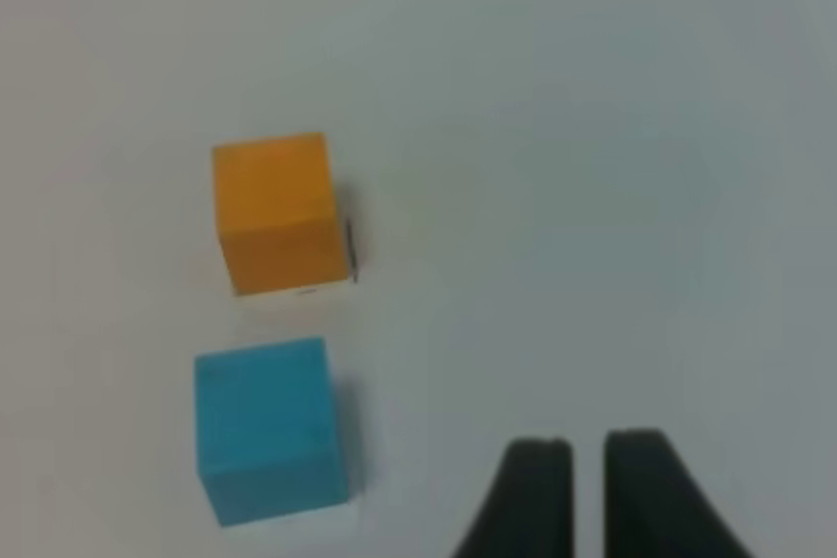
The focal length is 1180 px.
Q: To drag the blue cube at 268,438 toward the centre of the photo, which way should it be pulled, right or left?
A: Right.
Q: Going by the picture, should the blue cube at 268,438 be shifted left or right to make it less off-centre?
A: Right.
